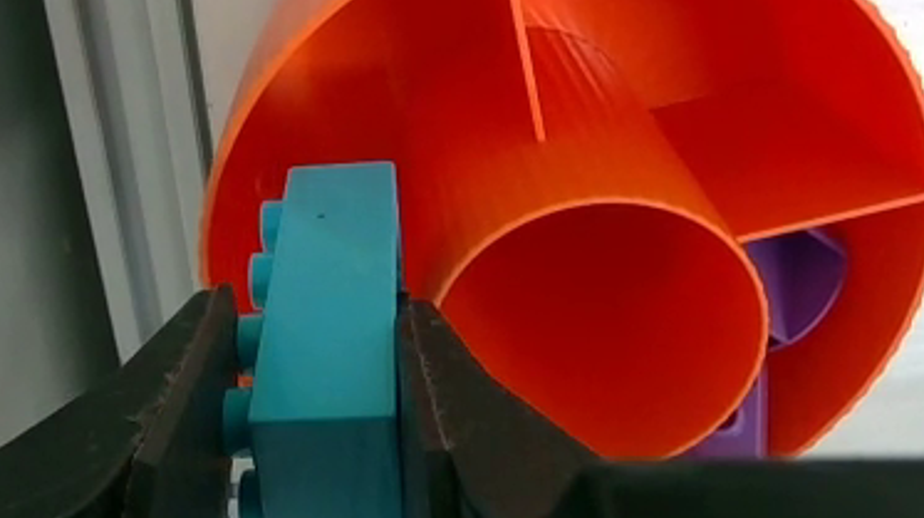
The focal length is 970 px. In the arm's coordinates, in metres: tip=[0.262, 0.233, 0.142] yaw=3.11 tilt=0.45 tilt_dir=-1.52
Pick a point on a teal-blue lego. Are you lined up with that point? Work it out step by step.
Teal-blue lego: pixel (328, 271)
Spot straight below the gripper: (317, 320)
Error right in the picture: about 0.002 m
Error up in the picture: about 0.006 m
Picture right, in the arm's axes = (cos(yaw), sin(yaw)) = (cos(3.11), sin(3.11)) = (-1.000, 0.032)
Picture up, in the arm's axes = (-sin(yaw), cos(yaw)) = (-0.032, -1.000)
Move = error right * picture right + error up * picture up = 0.002 * (-1.000, 0.032) + 0.006 * (-0.032, -1.000) = (-0.002, -0.006) m
Goal = tip + move = (0.262, 0.233) + (-0.002, -0.006) = (0.260, 0.227) m
Distance to move = sqrt((-0.002)^2 + (-0.006)^2) = 0.006 m
Lined up (within 0.02 m)? 0.006 < 0.02, so yes
